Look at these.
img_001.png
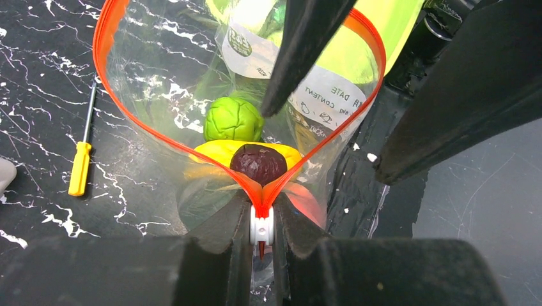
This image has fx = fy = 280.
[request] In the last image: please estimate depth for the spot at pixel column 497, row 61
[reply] about 8.1cm
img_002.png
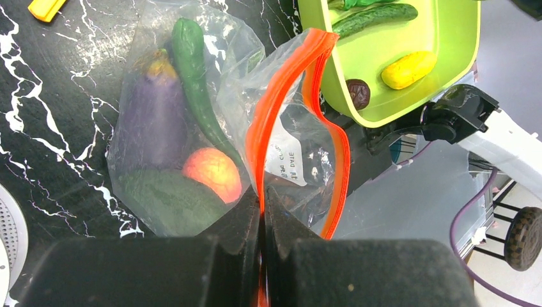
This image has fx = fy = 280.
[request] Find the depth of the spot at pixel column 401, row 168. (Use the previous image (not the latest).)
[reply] about 10.0cm
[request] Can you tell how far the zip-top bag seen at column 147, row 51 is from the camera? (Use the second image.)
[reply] about 31.0cm
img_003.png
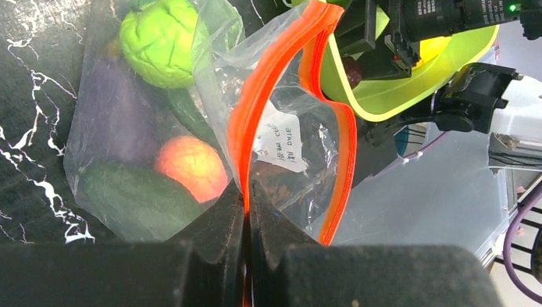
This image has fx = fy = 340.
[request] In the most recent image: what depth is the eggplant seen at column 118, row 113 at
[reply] about 31.8cm
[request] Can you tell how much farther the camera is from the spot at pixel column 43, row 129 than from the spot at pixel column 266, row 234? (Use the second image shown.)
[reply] about 19.6cm
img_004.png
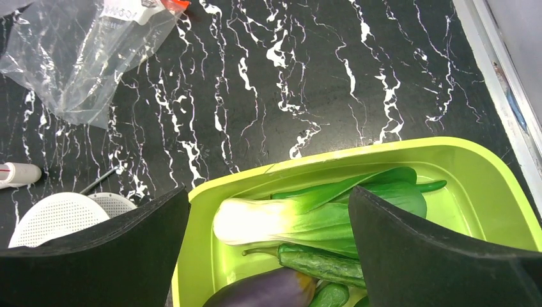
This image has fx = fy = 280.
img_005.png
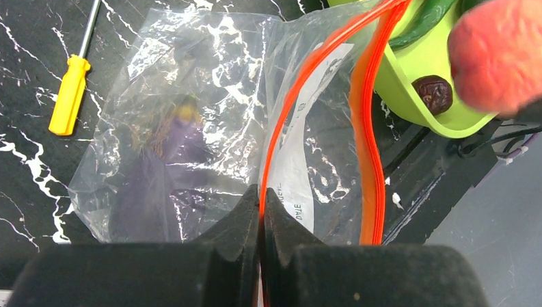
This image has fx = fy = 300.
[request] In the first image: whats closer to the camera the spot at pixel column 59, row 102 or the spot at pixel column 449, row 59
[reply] the spot at pixel column 449, row 59
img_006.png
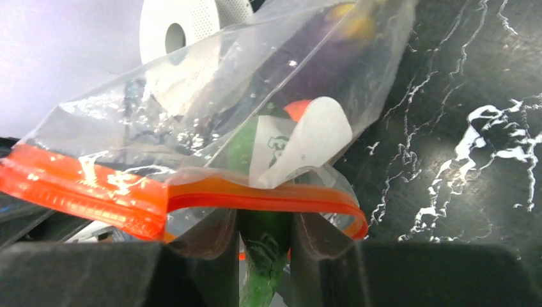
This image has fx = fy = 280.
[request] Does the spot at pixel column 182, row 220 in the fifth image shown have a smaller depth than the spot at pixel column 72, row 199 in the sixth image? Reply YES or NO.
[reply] NO
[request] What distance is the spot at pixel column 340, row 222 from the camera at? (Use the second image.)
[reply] about 51.8cm
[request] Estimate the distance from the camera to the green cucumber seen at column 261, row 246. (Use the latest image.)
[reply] about 11.4cm
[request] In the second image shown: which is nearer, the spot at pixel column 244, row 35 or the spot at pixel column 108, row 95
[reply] the spot at pixel column 108, row 95
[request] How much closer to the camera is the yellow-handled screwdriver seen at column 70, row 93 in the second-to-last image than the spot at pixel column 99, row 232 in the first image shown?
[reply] 8.4cm
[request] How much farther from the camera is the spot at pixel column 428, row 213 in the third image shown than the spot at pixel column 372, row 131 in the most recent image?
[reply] 38.6cm
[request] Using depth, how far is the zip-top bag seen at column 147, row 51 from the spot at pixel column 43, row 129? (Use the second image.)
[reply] about 13.4cm
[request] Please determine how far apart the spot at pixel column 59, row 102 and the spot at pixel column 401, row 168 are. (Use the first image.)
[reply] about 44.2cm
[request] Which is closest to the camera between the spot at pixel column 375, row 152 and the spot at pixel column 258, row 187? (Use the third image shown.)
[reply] the spot at pixel column 258, row 187
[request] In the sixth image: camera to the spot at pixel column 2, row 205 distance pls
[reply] about 10.0cm
